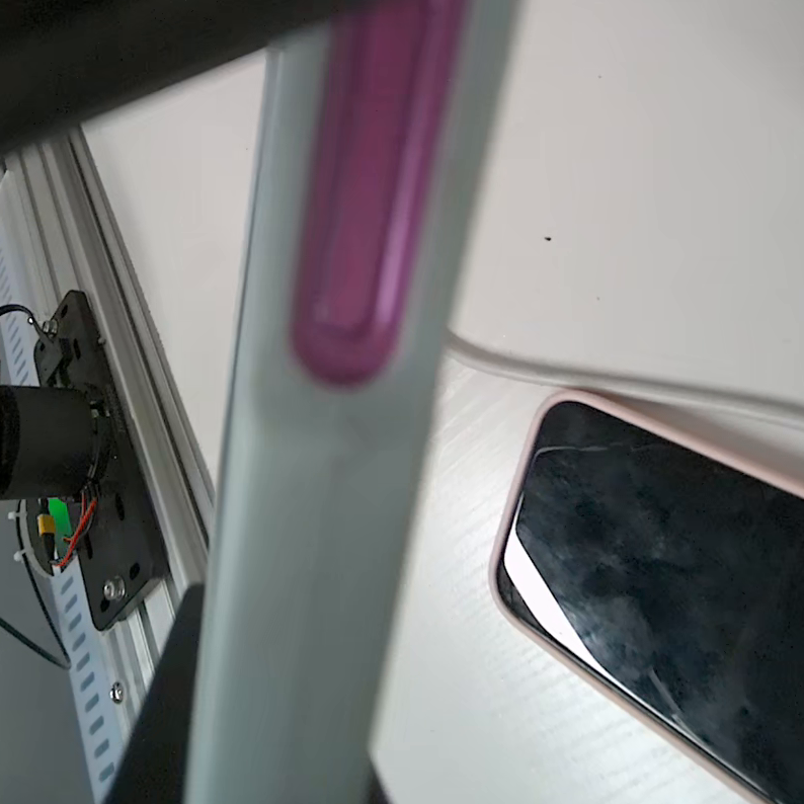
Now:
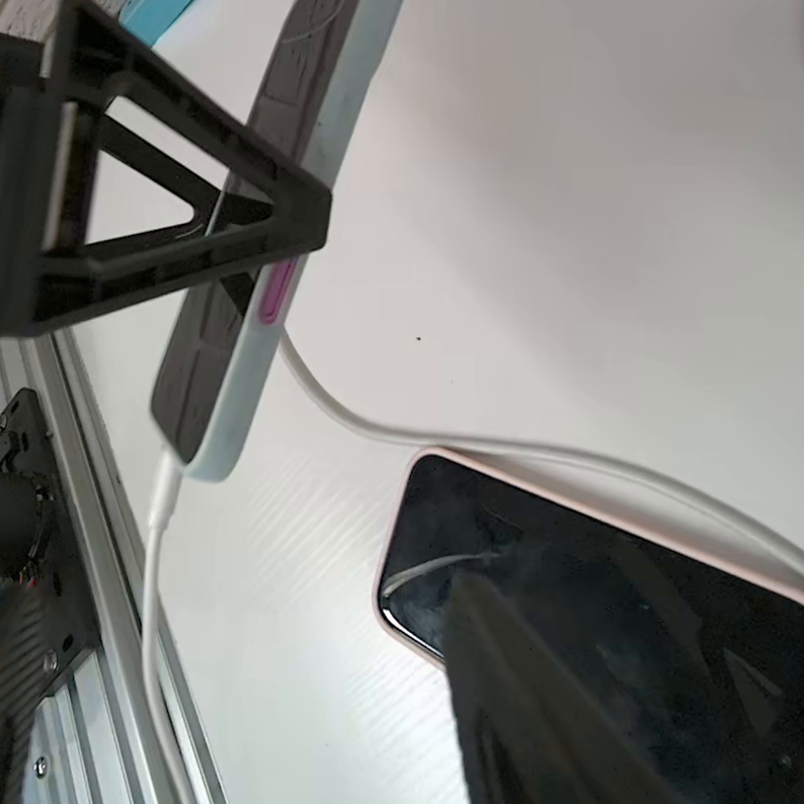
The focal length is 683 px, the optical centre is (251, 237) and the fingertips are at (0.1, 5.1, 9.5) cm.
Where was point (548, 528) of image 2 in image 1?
[749, 516]
